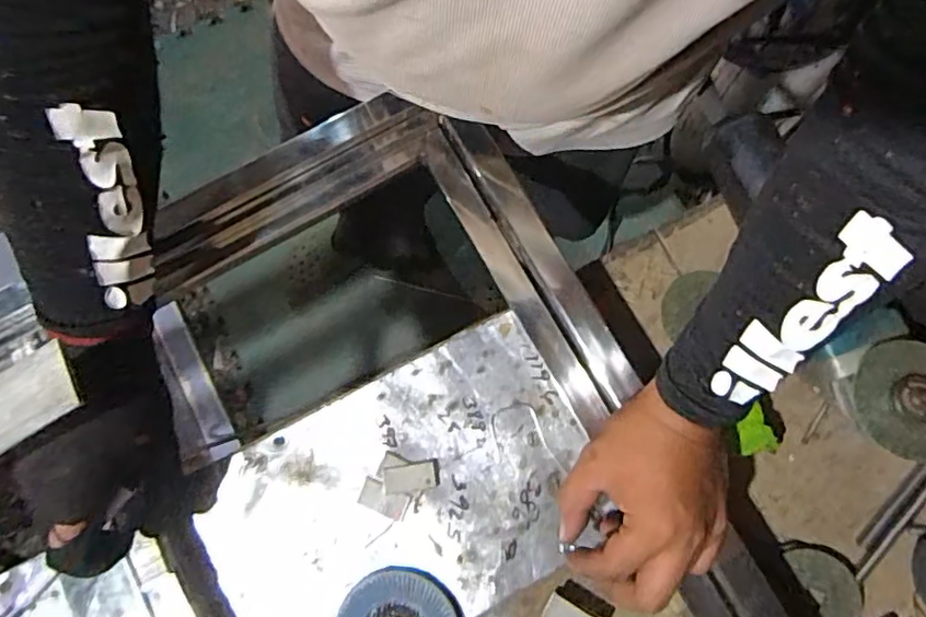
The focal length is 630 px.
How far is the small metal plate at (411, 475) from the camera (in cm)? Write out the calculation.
Endpoints: (382, 479), (439, 477)
Physical size ≈ 4.4 cm
Apparent size = √((439 - 382)² + (479 - 477)²) = 57 px
Distance from the camera = focal length × physical size / apparent size = 630 × 4.4 / 57 = 48.6 cm
